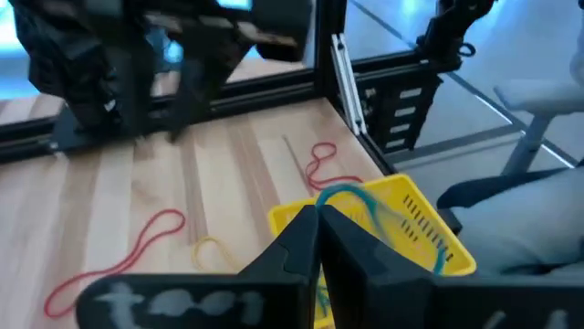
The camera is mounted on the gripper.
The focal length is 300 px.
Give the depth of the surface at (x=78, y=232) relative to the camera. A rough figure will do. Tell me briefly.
About 34 cm.
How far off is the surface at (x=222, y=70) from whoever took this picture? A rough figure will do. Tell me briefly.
Somewhere near 22 cm.
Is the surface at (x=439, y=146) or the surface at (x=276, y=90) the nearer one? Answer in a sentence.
The surface at (x=276, y=90) is nearer.
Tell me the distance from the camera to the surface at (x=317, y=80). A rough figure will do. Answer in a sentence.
It's roughly 50 cm from the lens.
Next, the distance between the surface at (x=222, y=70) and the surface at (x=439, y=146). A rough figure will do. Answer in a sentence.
They're about 157 cm apart.
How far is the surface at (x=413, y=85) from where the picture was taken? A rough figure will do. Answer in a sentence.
I'd say 55 cm.
